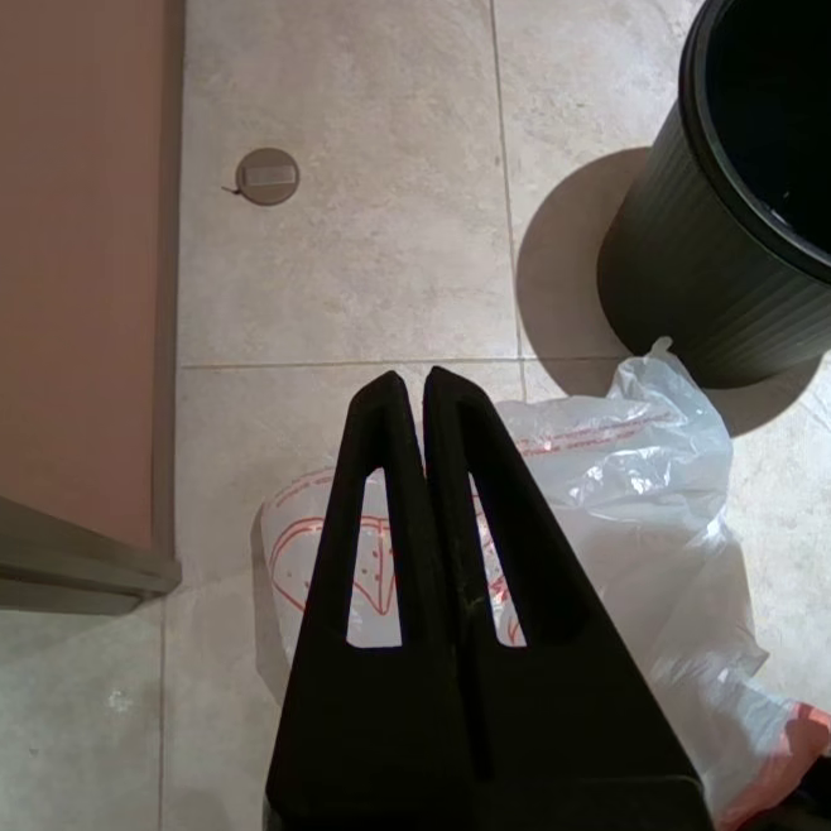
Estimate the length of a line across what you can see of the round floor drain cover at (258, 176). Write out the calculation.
Physical size ≈ 5.6 cm
Opposite edges: (236, 176), (298, 176)
Size in pixels = 298 − 236 = 62 px
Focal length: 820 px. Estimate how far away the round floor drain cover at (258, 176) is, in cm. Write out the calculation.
Depth = focal length × physical size / size in pixels = 820 × 5.6 / 62 = 74.1 cm
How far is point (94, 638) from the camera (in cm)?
63.9
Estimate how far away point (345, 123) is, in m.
0.763
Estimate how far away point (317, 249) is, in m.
0.729
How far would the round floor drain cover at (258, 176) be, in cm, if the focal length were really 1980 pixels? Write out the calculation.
Depth = focal length × physical size / size in pixels = 1980 × 5.6 / 62 = 178.8 cm
